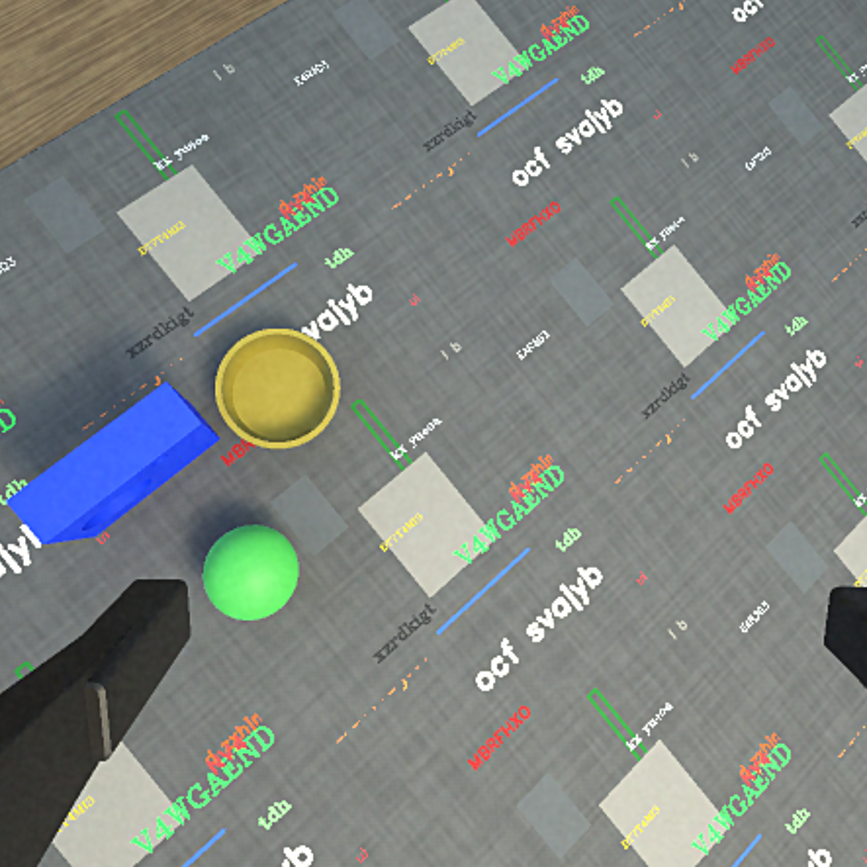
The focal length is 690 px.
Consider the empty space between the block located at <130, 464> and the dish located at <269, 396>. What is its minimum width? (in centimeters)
0.7

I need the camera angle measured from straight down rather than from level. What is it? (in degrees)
12

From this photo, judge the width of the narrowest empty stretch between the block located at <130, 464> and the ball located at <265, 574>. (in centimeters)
3.9

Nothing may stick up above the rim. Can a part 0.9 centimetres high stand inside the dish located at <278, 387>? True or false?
True

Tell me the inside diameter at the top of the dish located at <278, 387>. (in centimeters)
5.4

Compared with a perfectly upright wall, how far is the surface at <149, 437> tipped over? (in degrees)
90

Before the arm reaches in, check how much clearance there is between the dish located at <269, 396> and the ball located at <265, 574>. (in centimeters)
3.6

